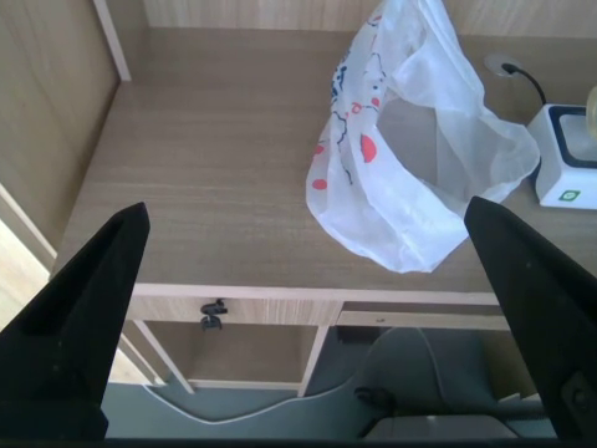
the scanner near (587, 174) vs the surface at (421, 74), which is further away the surface at (421, 74)
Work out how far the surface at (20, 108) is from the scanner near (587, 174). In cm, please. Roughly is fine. around 60 cm
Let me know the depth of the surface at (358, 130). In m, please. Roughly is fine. around 0.41 m
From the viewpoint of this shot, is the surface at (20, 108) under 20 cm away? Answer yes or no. no
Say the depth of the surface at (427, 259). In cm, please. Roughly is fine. around 41 cm
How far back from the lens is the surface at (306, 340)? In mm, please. around 823 mm
